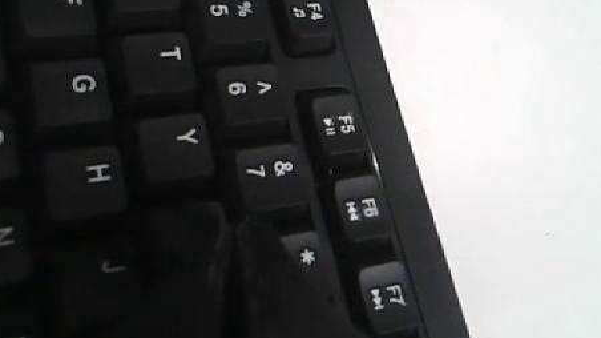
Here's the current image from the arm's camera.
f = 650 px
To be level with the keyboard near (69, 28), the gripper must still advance 3 centimetres.
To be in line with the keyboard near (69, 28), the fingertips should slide 3 centimetres to the left.
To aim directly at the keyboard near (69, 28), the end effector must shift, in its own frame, up.
